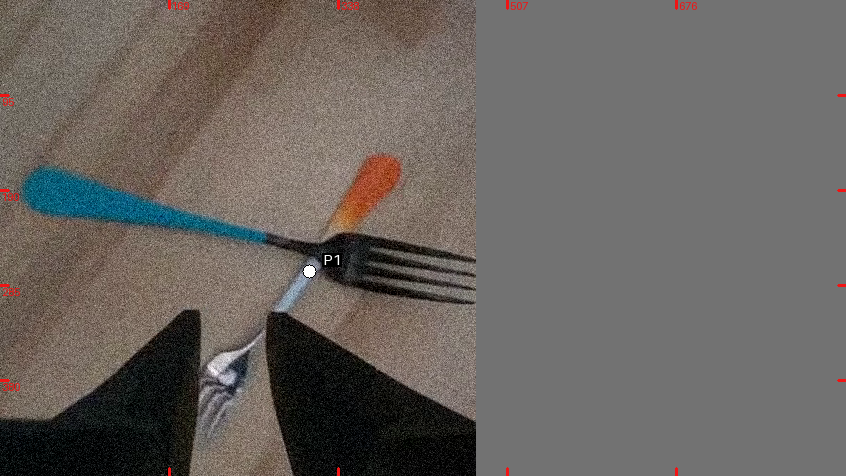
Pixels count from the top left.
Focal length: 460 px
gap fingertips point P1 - 5 in
